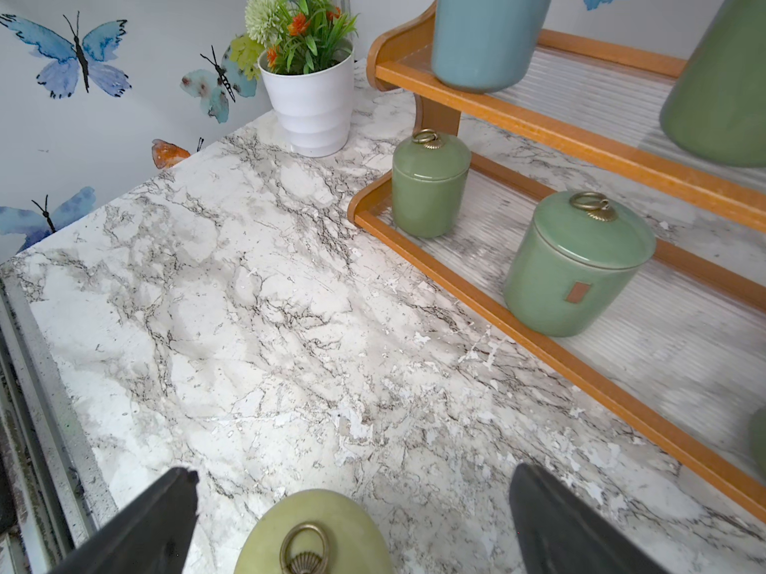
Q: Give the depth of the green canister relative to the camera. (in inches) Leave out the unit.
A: 9.2
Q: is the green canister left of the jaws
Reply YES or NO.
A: NO
